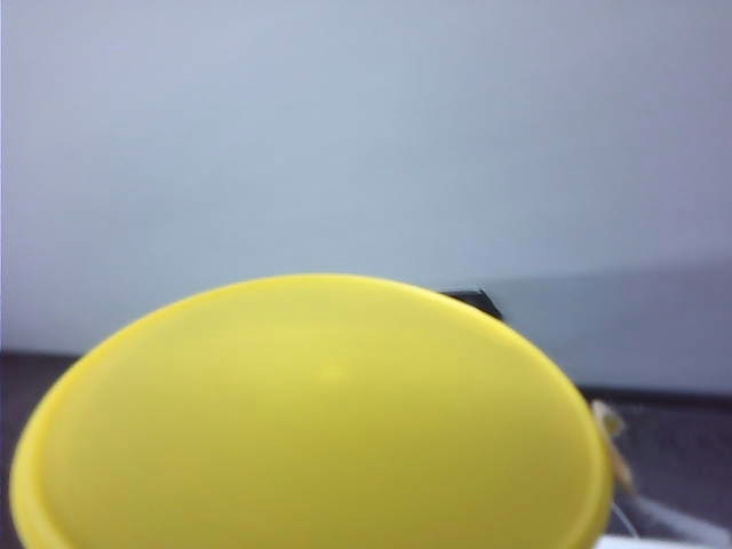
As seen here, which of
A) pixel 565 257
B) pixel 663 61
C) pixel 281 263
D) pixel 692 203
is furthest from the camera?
pixel 281 263

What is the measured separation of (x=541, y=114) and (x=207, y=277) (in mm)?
737

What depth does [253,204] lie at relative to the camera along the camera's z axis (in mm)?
760

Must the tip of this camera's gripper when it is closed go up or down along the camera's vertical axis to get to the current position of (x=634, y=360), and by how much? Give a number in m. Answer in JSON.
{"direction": "down", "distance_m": 0.099}

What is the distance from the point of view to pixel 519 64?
0.452m

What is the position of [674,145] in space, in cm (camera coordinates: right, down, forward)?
(27.2, -11.5, 47.2)

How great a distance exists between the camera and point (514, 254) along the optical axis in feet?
2.253

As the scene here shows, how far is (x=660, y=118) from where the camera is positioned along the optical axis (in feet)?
1.485

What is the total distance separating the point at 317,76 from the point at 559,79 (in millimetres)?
233

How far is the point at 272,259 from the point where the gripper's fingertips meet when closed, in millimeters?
811

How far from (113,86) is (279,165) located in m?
0.209

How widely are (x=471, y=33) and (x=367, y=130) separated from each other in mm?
167

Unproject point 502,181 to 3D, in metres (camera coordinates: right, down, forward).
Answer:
(0.145, -0.102, 0.579)

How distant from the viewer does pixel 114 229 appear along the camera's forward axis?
0.945 metres

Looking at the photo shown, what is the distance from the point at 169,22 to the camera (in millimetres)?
512

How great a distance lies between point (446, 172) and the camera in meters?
0.595

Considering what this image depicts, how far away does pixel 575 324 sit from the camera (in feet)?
2.547

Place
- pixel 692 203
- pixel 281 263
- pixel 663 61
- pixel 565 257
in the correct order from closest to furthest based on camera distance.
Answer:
pixel 663 61
pixel 692 203
pixel 565 257
pixel 281 263

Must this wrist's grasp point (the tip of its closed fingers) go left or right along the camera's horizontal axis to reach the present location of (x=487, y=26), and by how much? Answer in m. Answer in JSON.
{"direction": "right", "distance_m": 0.104}

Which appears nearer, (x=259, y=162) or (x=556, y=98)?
(x=556, y=98)

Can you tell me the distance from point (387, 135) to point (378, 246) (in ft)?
0.741

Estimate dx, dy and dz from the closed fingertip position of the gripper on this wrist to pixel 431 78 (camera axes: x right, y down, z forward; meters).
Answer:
(0.065, -0.221, 0.396)

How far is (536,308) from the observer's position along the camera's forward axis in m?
0.775

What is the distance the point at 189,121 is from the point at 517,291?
1.628 ft

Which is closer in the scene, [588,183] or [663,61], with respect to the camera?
[663,61]

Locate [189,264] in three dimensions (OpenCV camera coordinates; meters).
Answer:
(-0.349, -0.015, 0.991)

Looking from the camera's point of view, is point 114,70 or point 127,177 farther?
point 127,177
